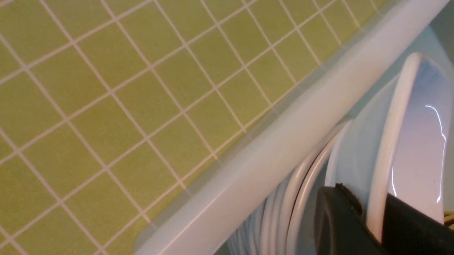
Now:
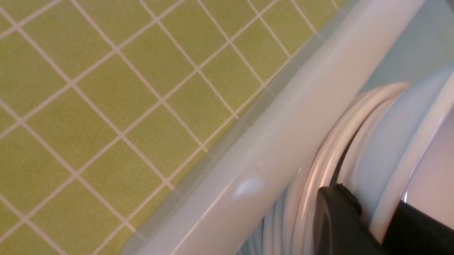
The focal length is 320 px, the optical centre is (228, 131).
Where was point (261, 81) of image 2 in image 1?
[269, 102]
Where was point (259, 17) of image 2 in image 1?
[271, 48]
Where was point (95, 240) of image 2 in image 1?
[116, 226]
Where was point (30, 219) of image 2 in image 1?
[65, 202]
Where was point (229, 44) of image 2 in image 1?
[244, 68]
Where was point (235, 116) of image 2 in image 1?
[244, 130]
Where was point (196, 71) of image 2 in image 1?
[214, 89]
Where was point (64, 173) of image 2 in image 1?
[96, 166]
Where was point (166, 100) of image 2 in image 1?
[187, 112]
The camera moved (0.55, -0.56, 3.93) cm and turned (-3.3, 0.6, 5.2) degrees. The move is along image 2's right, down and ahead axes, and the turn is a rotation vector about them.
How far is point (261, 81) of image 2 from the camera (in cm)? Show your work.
In image 1: (269, 102)
Lens distortion: small
Corrected for the turn = (269, 102) rotated by (3.3, -0.6, -5.2) degrees = (262, 80)
Shift in x = 262 - 261 = 1 px, too small to triangulate
Depth ~ 28.3 cm
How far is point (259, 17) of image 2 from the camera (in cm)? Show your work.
In image 1: (271, 48)
Lens distortion: small
Corrected for the turn = (271, 48) rotated by (3.3, -0.6, -5.2) degrees = (260, 25)
Shift in y = 25 - 17 = 8 px, too small to triangulate
Depth ~ 28.6 cm
